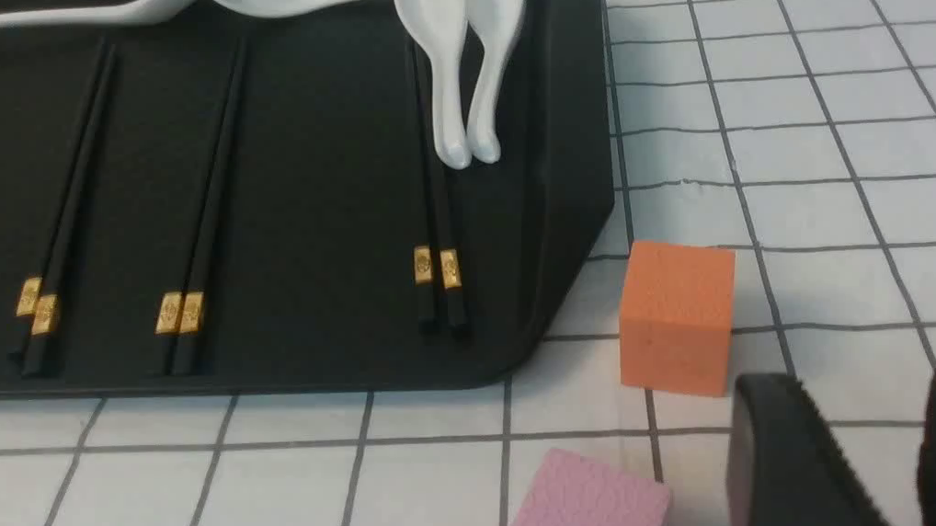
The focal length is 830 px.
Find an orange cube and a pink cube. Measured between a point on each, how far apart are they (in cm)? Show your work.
Orange cube: at (677, 315), depth ~ 26.4 cm
Pink cube: at (585, 507), depth ~ 22.7 cm
Difference across the image ~ 5.8 cm
Depth difference = 26.4 - 22.7 = 3.7 cm
Straight-line distance = sqrt(difference across the image**2 + depth difference**2) = sqrt(5.8**2 + 3.7**2) = 6.9 cm
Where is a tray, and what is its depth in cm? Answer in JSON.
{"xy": [324, 194], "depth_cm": 38.2}
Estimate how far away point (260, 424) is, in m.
0.30
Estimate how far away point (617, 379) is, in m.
0.29
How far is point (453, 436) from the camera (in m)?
0.28
